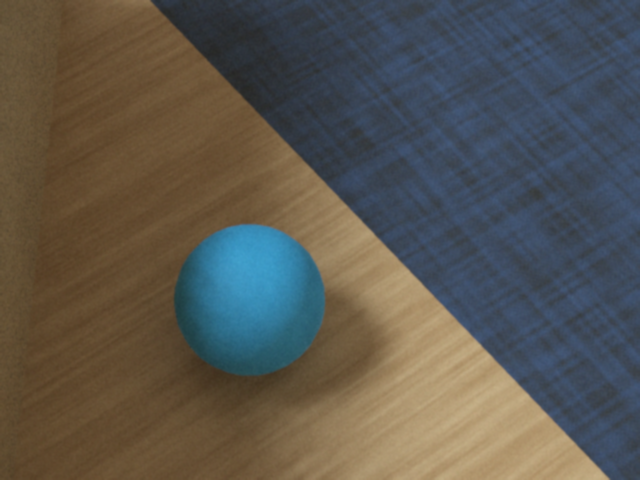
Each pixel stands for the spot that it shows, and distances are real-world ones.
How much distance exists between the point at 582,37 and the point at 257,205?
6.80 inches

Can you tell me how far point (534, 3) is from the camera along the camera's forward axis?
0.71m

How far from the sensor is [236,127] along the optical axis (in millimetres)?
670

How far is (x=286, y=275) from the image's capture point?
0.56 m

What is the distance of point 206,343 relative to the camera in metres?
0.57

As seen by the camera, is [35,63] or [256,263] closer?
[256,263]

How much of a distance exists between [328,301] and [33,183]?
0.13 meters

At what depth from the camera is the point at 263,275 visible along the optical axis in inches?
22.06

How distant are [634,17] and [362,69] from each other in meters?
0.13

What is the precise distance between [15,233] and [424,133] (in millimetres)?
186

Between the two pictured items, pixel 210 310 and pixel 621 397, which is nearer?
pixel 210 310

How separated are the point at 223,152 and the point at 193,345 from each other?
0.12 metres

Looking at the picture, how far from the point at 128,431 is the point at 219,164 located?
130 mm

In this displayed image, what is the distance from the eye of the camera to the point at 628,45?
700 millimetres

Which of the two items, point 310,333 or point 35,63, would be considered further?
point 35,63

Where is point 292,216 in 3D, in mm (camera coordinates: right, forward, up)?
(-11, 643, 10)

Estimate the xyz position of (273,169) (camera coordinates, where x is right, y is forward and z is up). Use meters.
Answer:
(-0.020, 0.657, 0.030)

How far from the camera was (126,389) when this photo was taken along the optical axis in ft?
1.96

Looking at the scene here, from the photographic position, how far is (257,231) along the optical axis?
57.5 centimetres

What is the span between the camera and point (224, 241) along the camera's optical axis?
0.57m

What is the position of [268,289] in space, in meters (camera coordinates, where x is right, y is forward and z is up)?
(-0.018, 0.559, -0.018)
